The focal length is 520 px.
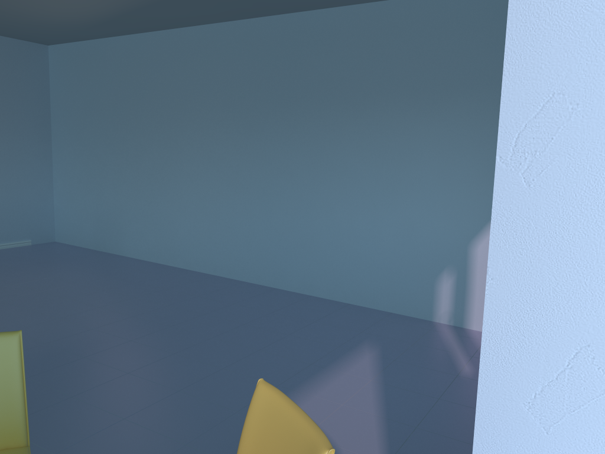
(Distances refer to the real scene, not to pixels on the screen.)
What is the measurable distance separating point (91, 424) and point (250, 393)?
2.54 ft

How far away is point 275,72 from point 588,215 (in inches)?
176

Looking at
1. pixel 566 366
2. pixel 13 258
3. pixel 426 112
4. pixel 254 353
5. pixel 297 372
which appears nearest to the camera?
pixel 566 366

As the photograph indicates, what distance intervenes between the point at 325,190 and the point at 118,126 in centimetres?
285

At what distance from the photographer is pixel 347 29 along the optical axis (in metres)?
4.43

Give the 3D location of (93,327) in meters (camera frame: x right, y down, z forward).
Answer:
(-1.47, 0.70, 3.68)

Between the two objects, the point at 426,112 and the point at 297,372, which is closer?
the point at 297,372

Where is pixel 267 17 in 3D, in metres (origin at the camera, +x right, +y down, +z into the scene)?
(-0.33, -1.94, 4.86)

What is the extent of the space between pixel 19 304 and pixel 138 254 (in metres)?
1.88

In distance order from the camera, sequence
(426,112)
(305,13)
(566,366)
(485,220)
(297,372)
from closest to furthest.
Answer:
(566,366) < (297,372) < (485,220) < (426,112) < (305,13)

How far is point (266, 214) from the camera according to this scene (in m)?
4.86

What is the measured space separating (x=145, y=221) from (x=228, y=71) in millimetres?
1944

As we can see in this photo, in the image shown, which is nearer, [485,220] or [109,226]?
[485,220]

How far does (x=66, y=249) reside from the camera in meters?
6.45

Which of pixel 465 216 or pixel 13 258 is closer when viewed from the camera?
pixel 465 216

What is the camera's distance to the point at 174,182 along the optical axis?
5.53m

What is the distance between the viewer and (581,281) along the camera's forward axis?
60 cm

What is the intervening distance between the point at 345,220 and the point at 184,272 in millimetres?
1944

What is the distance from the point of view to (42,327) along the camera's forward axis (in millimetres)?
3634

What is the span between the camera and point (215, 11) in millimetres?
4750

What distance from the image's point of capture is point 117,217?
6.14m

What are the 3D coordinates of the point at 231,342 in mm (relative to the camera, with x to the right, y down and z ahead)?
(-470, 762, 3458)

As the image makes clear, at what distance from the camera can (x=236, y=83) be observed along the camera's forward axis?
503 centimetres
